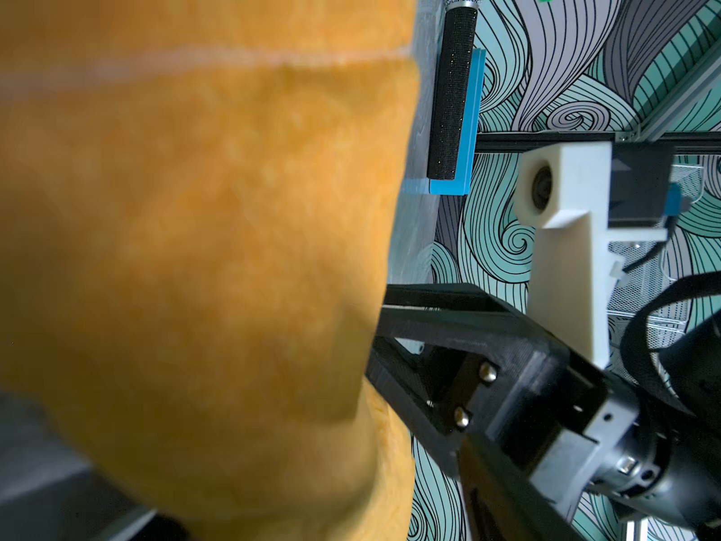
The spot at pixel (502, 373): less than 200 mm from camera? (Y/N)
Y.
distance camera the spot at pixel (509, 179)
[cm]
About 71.4 cm.
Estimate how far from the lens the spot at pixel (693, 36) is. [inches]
About 17.3 in.
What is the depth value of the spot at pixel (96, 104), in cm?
About 4.1 cm.
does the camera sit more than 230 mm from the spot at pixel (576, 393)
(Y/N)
N.
